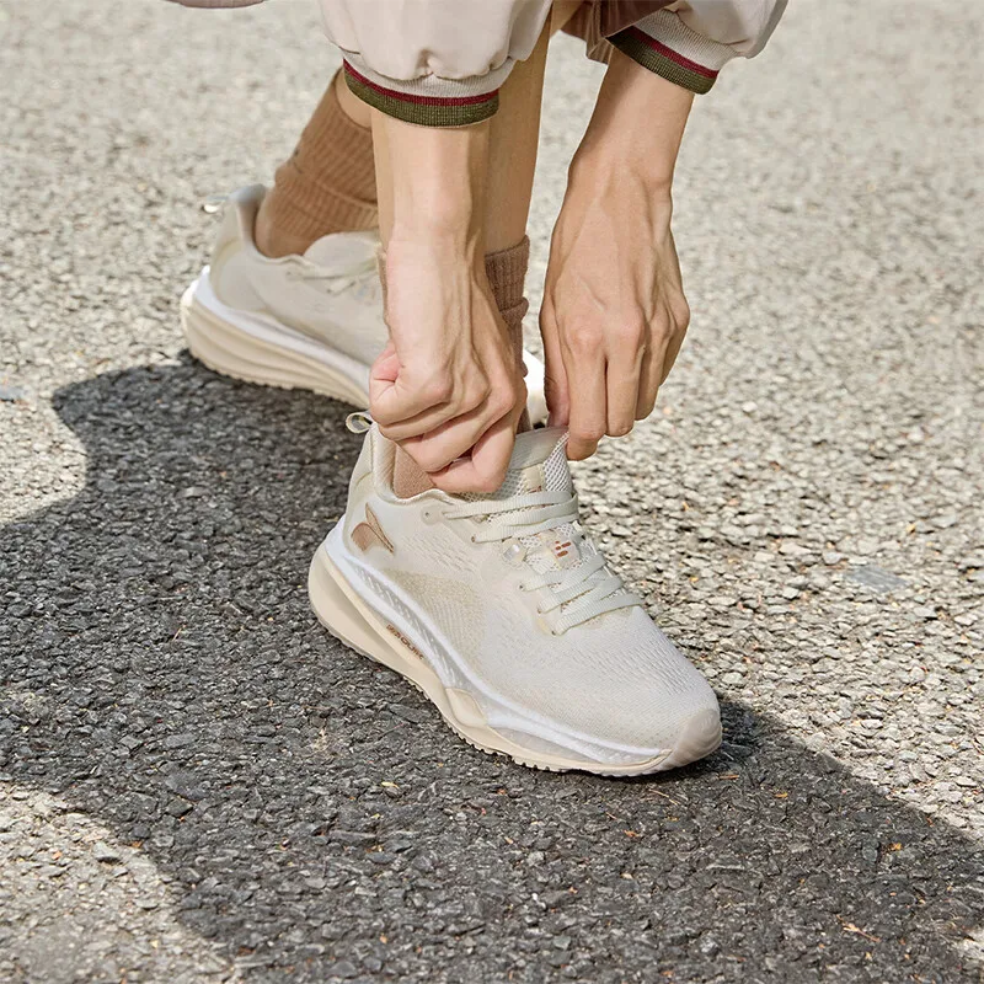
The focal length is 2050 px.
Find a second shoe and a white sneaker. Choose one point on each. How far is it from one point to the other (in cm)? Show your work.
Second shoe: pixel (297, 313), depth ≈ 136.8 cm
White sneaker: pixel (512, 618), depth ≈ 107.7 cm
Gap in the image plane ≈ 23.3 cm
Depth gap = 136.8 − 107.7 = 29.1 cm
Total distance = √(gap in the image plane² + depth gap²) = √(23.3² + 29.1²) = 37.3 cm
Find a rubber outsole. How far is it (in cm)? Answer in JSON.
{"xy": [463, 705], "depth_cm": 107.5}
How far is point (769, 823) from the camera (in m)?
1.044
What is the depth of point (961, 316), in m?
1.627
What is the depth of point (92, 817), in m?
1.011
